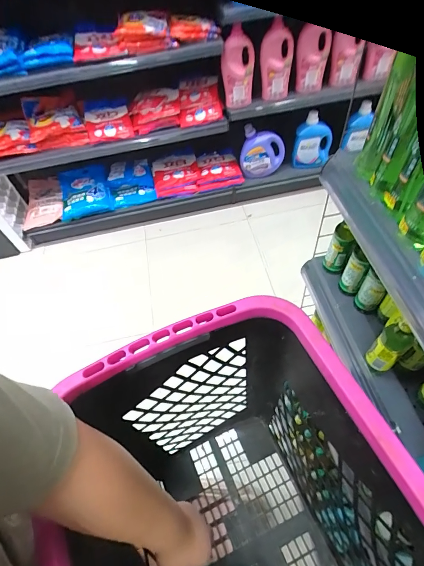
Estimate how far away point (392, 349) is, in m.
0.45
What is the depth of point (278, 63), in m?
1.47
